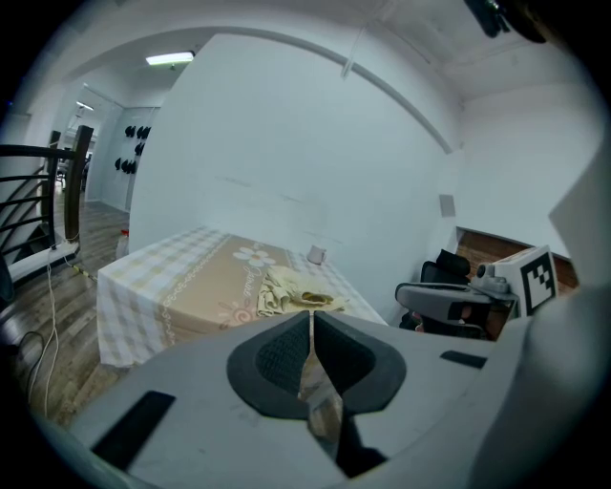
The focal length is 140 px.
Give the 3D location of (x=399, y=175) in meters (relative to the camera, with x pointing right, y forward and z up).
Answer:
(0.661, 0.881, 0.490)

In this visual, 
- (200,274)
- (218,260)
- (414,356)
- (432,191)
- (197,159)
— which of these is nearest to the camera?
(414,356)

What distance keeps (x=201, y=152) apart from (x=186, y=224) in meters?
0.41

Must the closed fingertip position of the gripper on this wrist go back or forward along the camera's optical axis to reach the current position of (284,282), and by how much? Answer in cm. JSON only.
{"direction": "forward", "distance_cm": 24.9}

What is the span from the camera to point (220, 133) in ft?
1.93

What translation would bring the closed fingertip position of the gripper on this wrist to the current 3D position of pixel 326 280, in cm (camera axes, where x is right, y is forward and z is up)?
(7.0, 49.2, -10.7)

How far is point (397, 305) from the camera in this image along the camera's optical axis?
1.23 metres

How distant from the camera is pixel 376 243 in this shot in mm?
972

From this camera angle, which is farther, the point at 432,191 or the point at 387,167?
the point at 432,191

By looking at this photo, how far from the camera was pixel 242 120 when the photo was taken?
0.60m

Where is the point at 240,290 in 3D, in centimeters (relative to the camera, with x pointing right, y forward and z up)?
(-17.3, 33.9, -12.3)

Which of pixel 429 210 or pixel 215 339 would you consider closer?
pixel 215 339

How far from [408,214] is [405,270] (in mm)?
499

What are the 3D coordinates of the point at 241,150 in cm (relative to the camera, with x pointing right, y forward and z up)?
(-35.2, 64.3, 48.9)

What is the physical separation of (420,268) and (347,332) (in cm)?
155.6

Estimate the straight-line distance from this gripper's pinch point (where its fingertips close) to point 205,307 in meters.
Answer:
0.26

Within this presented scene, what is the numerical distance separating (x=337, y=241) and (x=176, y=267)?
805 millimetres

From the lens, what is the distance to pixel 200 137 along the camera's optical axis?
567 millimetres

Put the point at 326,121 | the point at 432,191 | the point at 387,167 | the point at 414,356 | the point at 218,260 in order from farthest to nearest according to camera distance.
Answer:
1. the point at 432,191
2. the point at 387,167
3. the point at 326,121
4. the point at 218,260
5. the point at 414,356

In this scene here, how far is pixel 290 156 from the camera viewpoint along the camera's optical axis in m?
0.71

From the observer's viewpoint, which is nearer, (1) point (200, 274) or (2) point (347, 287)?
(1) point (200, 274)

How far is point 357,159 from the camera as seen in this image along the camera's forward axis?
790 mm

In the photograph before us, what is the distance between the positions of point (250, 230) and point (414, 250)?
1.31 metres

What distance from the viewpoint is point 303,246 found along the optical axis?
0.85 metres

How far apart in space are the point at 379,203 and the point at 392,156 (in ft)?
1.21

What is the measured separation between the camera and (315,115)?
668 mm

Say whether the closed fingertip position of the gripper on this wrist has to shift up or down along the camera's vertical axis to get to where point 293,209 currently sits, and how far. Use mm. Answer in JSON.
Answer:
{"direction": "up", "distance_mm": 240}
